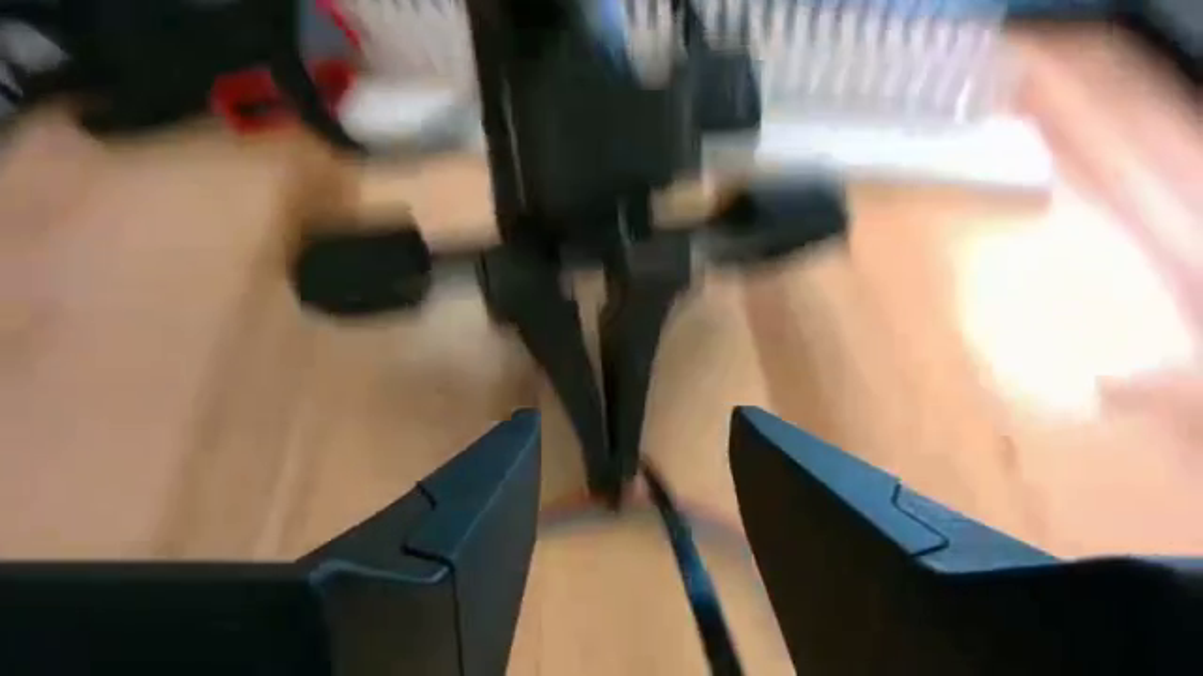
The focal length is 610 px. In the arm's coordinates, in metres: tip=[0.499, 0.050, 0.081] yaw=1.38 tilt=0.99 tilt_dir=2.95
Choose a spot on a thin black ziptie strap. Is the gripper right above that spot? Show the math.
Thin black ziptie strap: at (696, 579)
Going straight down, the gripper lands at: (627, 601)
Offset right in the picture ≈ 0.025 m
Offset up in the picture ≈ 0.007 m
Picture right, in the arm's axes = (cos(yaw), sin(yaw)) = (cos(1.38), sin(1.38)) = (0.190, 0.982)
Picture up, in the arm's axes = (-sin(yaw), cos(yaw)) = (-0.982, 0.190)
Move = offset right × picture right + offset up × picture up = 0.025 × (0.190, 0.982) + 0.007 × (-0.982, 0.190) = (-0.002, 0.026) m
Goal = tip + move = (0.499, 0.050) + (-0.002, 0.026) = (0.497, 0.076) m
Distance to move = √((-0.002)² + 0.026²) = 0.026 m
Lined up (within 0.02 m)? 0.026 ≥ 0.02, so no
